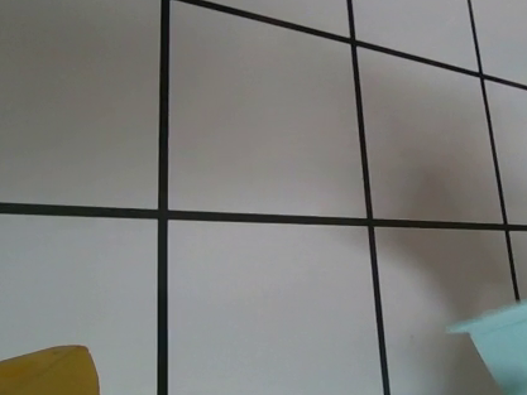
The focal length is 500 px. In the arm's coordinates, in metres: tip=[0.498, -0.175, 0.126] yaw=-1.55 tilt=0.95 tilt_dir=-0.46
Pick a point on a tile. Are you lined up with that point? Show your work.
Tile: pixel (51, 121)
Going straight down, the gripper lands at: (175, 370)
Offset right in the picture ≈ -0.056 m
Offset up in the picture ≈ 0.087 m
Picture right, in the arm's axes = (cos(yaw), sin(yaw)) = (cos(-1.55), sin(-1.55)) = (0.021, -1.000)
Picture up, in the arm's axes = (-sin(yaw), cos(yaw)) = (1.000, 0.021)
Move = offset right * picture right + offset up * picture up = -0.056 * (0.021, -1.000) + 0.087 * (1.000, 0.021) = (0.086, 0.058) m
Target = tip + move = (0.498, -0.175) + (0.086, 0.058) = (0.584, -0.117) m
Length of the move = sqrt(0.086^2 + 0.058^2) = 0.104 m
Lined up (within 0.02 m)? 0.104 >= 0.02, so no
